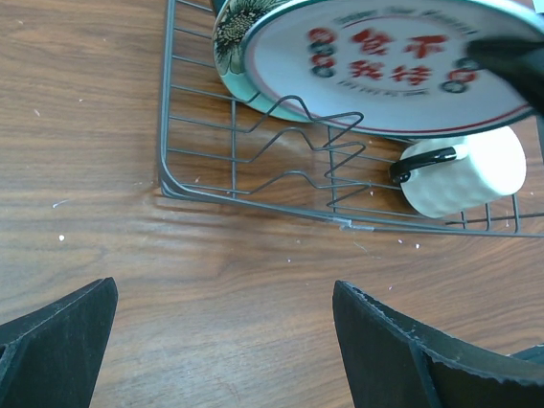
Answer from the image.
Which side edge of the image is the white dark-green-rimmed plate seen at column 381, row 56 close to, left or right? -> Right
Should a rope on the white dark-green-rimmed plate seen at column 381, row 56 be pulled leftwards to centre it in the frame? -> Yes
